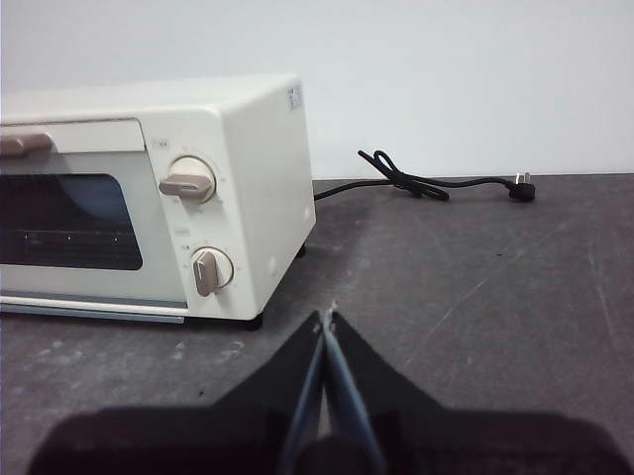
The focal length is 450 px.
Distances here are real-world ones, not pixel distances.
How far is it from the spot at x=42, y=86 over to the spot at x=168, y=279?
around 63.5 centimeters
Estimate how far from the lens the spot at x=583, y=210 is.
around 59.3 centimeters
Please report the distance between the lens and the spot at x=42, y=86.
around 79.9 centimeters
Determine whether the spot at x=459, y=289 is positioned farther from the camera than the spot at x=168, y=279.
yes
Quick one: the spot at x=468, y=344 nearer the lens than the spot at x=469, y=258?
yes
In this picture, how far from the camera is the spot at x=119, y=191?
around 35.5 centimeters
